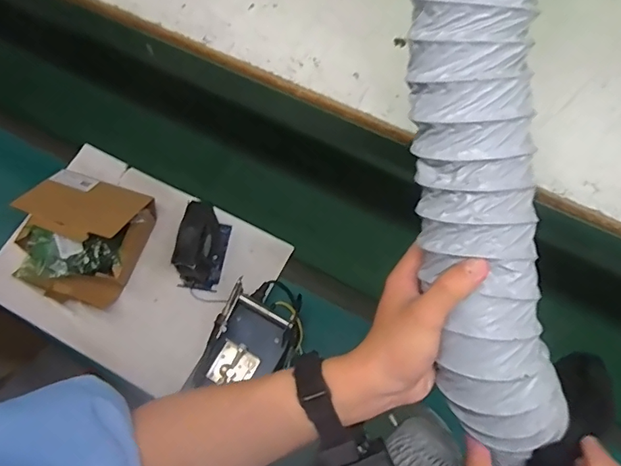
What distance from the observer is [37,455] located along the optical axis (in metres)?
0.316

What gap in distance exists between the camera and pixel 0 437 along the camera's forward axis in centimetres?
30.3

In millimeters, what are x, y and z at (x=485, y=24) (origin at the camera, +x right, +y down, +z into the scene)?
(105, -126, 293)

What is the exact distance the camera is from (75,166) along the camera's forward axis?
0.987 m

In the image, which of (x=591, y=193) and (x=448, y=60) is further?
(x=591, y=193)

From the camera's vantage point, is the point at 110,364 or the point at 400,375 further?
the point at 110,364

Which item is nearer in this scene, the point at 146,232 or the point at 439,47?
the point at 439,47

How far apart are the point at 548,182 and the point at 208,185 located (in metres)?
0.862

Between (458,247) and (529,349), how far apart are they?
0.087 metres

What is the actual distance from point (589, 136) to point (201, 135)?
0.832 meters

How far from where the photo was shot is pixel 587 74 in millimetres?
482

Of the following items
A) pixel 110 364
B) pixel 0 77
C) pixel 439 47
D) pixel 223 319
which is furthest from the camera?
pixel 0 77

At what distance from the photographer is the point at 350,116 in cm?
46.4

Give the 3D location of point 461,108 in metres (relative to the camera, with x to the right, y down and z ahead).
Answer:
(0.096, -0.079, 0.311)

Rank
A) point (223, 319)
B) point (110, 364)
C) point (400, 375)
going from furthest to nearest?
point (110, 364) → point (223, 319) → point (400, 375)

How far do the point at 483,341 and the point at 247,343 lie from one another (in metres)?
0.513

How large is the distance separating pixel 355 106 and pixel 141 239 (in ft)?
1.867

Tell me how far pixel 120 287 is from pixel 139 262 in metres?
0.068

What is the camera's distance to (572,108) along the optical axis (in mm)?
463

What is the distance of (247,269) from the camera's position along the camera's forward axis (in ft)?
2.906

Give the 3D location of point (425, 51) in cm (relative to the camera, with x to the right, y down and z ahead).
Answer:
(7.5, -11.8, 31.5)

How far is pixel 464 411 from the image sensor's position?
36.8cm

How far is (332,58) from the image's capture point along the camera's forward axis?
0.488 m
